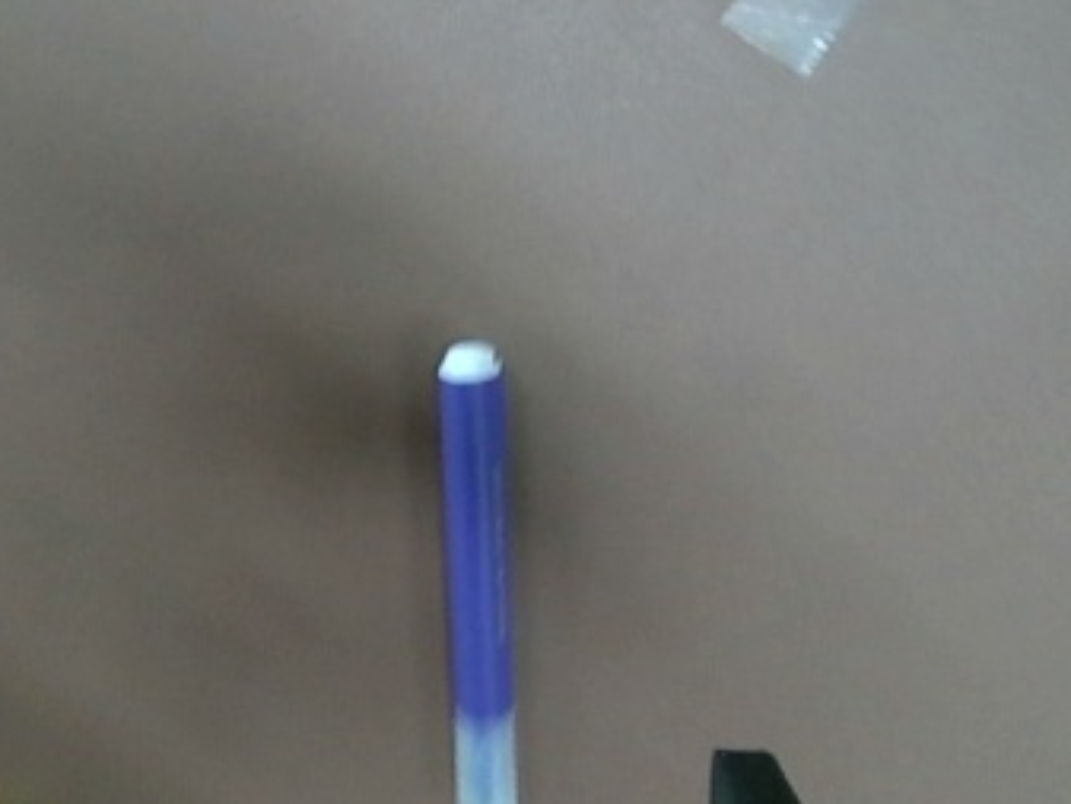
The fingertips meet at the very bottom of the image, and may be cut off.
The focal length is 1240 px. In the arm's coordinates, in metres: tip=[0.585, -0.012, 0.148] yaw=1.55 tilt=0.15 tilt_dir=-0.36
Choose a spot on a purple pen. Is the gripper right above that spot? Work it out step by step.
Purple pen: at (478, 586)
Spot straight below the gripper: (413, 426)
Error right in the image ≈ 0.016 m
Error up in the image ≈ -0.040 m
Image right, in the arm's axes = (cos(yaw), sin(yaw)) = (cos(1.55), sin(1.55)) = (0.021, 1.000)
Image up, in the arm's axes = (-sin(yaw), cos(yaw)) = (-1.000, 0.021)
Move = error right × image right + error up × image up = 0.016 × (0.021, 1.000) + (-0.040) × (-1.000, 0.021) = (0.040, 0.015) m
New position = tip + move = (0.585, -0.012) + (0.040, 0.015) = (0.625, 0.003) m
Length of the move = √(0.040² + 0.015²) = 0.043 m
Lined up (within 0.02 m)? 0.043 ≥ 0.02, so no
